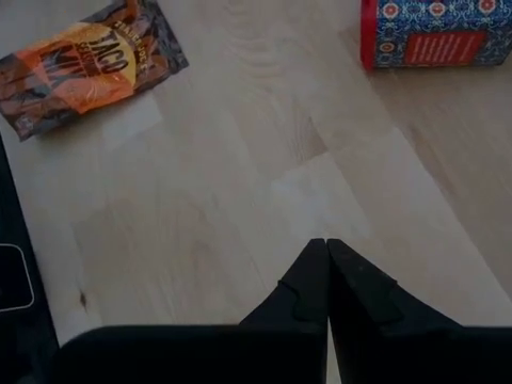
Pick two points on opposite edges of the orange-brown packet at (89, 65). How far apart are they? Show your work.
Physical size ~ 12.6 cm
Endpoints: (0, 111), (168, 26)
Size in pixels = sqrt((168 - 0)**2 + (111 - 26)**2) = 188 px
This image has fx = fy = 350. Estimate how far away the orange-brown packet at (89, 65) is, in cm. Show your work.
Depth = focal length * physical size / size in pixels = 350 * 12.6 / 188 = 23.5 cm
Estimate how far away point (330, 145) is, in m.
0.212
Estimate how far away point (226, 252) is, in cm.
20.9
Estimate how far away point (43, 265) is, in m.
0.227
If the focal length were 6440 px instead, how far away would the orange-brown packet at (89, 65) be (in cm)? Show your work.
Depth = focal length * physical size / size in pixels = 6440 * 12.6 / 188 = 431.6 cm
